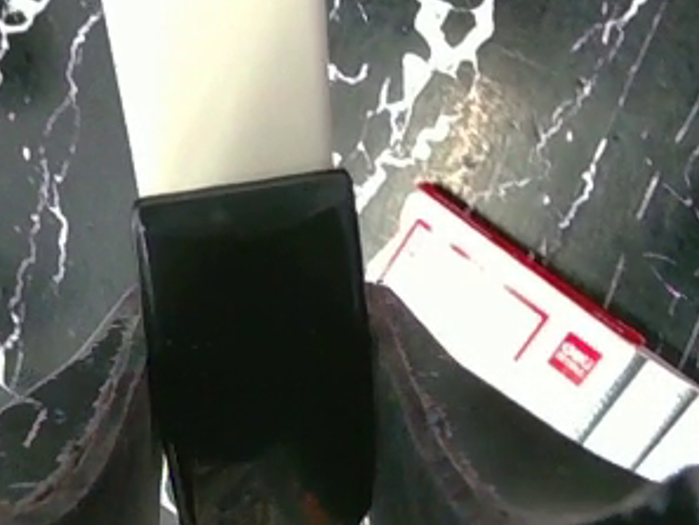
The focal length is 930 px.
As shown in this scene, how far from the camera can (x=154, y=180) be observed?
113mm

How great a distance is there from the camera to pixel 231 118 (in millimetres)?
112

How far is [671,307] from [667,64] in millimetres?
59

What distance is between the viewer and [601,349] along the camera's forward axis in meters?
0.227

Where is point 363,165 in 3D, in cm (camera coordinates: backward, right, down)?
(-26.2, 0.4, -2.8)

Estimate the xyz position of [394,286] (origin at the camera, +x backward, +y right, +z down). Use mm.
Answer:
(-248, 12, 6)

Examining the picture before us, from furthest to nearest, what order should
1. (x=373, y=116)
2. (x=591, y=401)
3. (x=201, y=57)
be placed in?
(x=373, y=116) > (x=591, y=401) > (x=201, y=57)

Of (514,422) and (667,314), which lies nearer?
(514,422)

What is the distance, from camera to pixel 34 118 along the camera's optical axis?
31.4 centimetres

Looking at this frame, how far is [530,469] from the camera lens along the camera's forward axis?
7.8cm

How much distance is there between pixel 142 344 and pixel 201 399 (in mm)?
11

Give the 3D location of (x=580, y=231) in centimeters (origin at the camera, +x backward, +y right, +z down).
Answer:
(-23.8, 5.8, -0.8)

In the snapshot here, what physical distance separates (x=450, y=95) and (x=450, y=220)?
3.5 cm

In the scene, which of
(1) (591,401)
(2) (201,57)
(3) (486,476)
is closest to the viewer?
(3) (486,476)

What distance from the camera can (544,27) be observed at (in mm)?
238

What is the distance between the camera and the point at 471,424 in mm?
91

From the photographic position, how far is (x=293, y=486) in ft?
0.410

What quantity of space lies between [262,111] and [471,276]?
135 millimetres

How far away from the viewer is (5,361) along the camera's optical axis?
326 mm

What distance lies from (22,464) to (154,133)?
0.047 m

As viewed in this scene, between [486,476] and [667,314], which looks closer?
[486,476]

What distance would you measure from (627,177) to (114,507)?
17.2 cm

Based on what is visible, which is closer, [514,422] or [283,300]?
[514,422]
